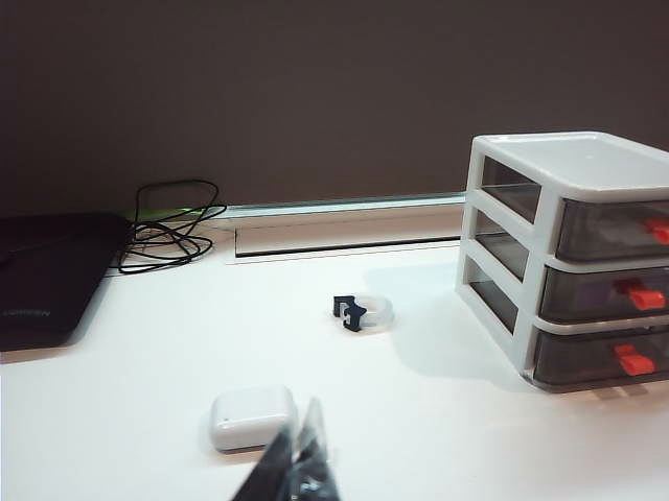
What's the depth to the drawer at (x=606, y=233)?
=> About 12.2 inches from the camera.
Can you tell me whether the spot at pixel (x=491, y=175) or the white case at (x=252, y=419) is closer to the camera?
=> The closer one is the white case at (x=252, y=419).
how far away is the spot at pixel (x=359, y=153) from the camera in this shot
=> I'd estimate 26.2 inches.
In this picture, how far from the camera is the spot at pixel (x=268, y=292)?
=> Looks like 19.4 inches.
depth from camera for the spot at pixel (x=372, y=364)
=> Somewhere near 15.2 inches.
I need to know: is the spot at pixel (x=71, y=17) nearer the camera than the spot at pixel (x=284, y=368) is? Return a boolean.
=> False
